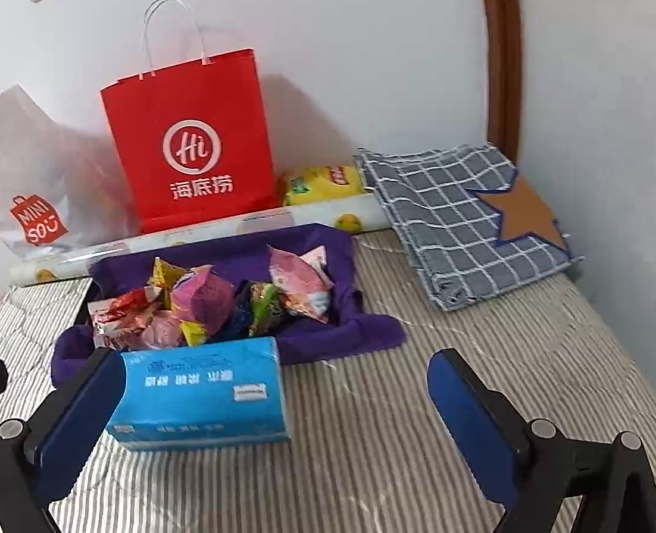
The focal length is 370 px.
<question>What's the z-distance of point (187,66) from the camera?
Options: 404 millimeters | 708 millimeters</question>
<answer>404 millimeters</answer>
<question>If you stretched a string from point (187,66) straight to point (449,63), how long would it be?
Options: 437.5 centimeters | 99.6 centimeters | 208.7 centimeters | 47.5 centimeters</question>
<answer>47.5 centimeters</answer>
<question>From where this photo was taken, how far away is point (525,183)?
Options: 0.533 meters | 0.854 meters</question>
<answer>0.533 meters</answer>
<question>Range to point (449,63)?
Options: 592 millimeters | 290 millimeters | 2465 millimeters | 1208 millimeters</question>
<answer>592 millimeters</answer>
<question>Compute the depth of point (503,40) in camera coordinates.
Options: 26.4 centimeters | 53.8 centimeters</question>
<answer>53.8 centimeters</answer>
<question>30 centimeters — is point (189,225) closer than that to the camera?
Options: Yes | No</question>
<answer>No</answer>
